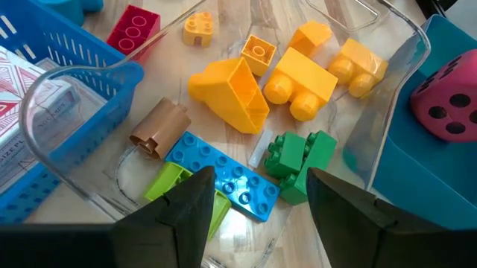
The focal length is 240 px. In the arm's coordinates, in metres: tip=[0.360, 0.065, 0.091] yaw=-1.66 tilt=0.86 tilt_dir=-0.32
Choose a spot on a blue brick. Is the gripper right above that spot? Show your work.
Blue brick: at (252, 193)
Where the gripper would land: (222, 210)
Offset right in the image ~ 0.027 m
Offset up in the image ~ 0.017 m
Image right, in the arm's axes = (cos(yaw), sin(yaw)) = (cos(-1.66), sin(-1.66)) = (-0.089, -0.996)
Image up, in the arm's axes = (-sin(yaw), cos(yaw)) = (0.996, -0.089)
Move = offset right * image right + offset up * image up = 0.027 * (-0.089, -0.996) + 0.017 * (0.996, -0.089) = (0.015, -0.028) m
Goal = tip + move = (0.360, 0.065) + (0.015, -0.028) = (0.375, 0.037) m
Distance to move = sqrt(0.015**2 + (-0.028)**2) = 0.032 m
Lined up (within 0.02 m)? 0.032 >= 0.02, so no
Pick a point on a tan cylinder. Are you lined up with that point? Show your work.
Tan cylinder: at (159, 130)
Where the gripper would land: (222, 210)
Offset right in the image ~ -0.053 m
Offset up in the image ~ 0.054 m
Image right, in the arm's axes = (cos(yaw), sin(yaw)) = (cos(-1.66), sin(-1.66)) = (-0.089, -0.996)
Image up, in the arm's axes = (-sin(yaw), cos(yaw)) = (0.996, -0.089)
Move = offset right * image right + offset up * image up = -0.053 * (-0.089, -0.996) + 0.054 * (0.996, -0.089) = (0.059, 0.048) m
Goal = tip + move = (0.360, 0.065) + (0.059, 0.048) = (0.419, 0.113) m
Distance to move = sqrt(0.059**2 + 0.048**2) = 0.076 m
Lined up (within 0.02 m)? 0.076 >= 0.02, so no
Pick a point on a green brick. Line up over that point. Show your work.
Green brick: at (320, 146)
Where the gripper would land: (222, 210)
Offset right in the image ~ 0.083 m
Offset up in the image ~ 0.058 m
Image right, in the arm's axes = (cos(yaw), sin(yaw)) = (cos(-1.66), sin(-1.66)) = (-0.089, -0.996)
Image up, in the arm's axes = (-sin(yaw), cos(yaw)) = (0.996, -0.089)
Move = offset right * image right + offset up * image up = 0.083 * (-0.089, -0.996) + 0.058 * (0.996, -0.089) = (0.050, -0.088) m
Goal = tip + move = (0.360, 0.065) + (0.050, -0.088) = (0.410, -0.023) m
Distance to move = sqrt(0.050**2 + (-0.088)**2) = 0.101 m
Lined up before the move (within 0.02 m)? 0.101 >= 0.02, so no
